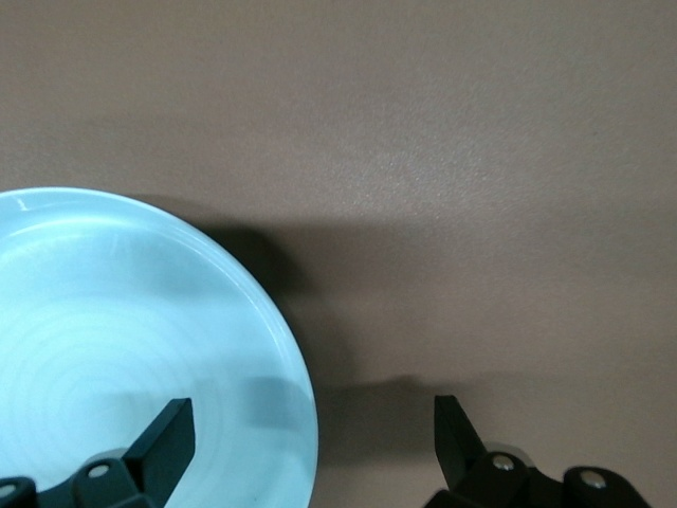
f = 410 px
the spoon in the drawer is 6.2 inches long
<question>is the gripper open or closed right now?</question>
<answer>the gripper is open.</answer>
<question>Give the 3D distance separating the surface at (59,249) and the plate seen at (126,338). Give it in centimetres.</question>
<answer>4.4 centimeters</answer>
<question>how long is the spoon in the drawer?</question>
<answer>6.2 inches</answer>
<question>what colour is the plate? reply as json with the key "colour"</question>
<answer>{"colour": "light blue"}</answer>
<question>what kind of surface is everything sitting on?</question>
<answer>a plain brownish-grey surface</answer>
